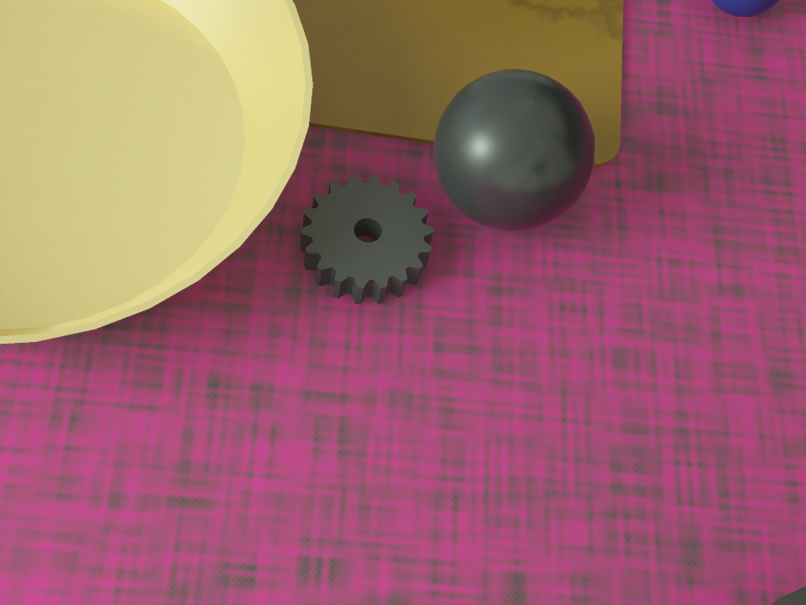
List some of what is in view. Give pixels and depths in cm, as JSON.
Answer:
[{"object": "ball", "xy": [514, 149], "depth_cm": 51.1}]

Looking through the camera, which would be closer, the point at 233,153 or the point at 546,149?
the point at 546,149

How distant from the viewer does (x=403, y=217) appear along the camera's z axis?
1.800 ft

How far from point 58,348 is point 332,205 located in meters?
0.12

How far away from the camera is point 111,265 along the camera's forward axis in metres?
0.53

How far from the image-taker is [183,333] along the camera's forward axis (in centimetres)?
52.8

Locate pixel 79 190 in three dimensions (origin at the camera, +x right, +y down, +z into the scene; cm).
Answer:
(-13.4, -4.7, 54.6)

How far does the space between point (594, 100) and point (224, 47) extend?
6.67 inches

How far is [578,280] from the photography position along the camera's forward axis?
0.56 meters

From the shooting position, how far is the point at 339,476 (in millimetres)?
507

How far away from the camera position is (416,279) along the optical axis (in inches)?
21.50

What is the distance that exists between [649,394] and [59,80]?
0.29 m

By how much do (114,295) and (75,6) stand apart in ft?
0.49

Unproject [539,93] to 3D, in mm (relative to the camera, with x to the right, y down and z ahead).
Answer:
(54, -82, 518)

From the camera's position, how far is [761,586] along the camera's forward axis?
0.51 metres

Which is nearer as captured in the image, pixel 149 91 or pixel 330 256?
pixel 330 256

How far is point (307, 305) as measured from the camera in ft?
1.77

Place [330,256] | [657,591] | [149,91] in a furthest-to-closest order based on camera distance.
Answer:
1. [149,91]
2. [330,256]
3. [657,591]
